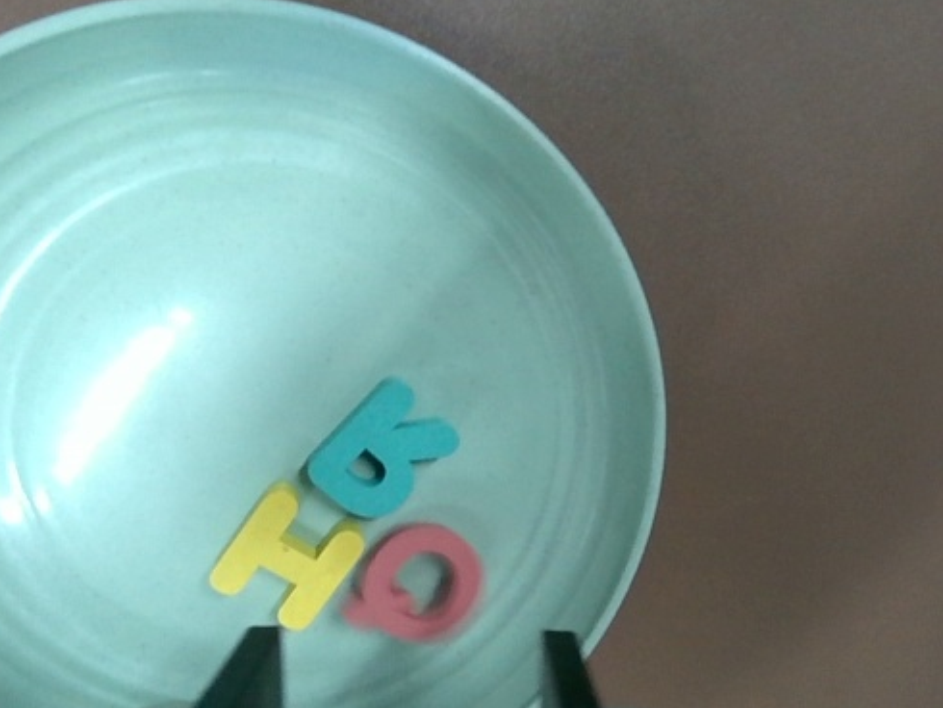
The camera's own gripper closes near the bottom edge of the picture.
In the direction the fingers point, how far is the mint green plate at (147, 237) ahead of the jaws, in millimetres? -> 19
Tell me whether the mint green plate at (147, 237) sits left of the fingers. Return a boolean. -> True
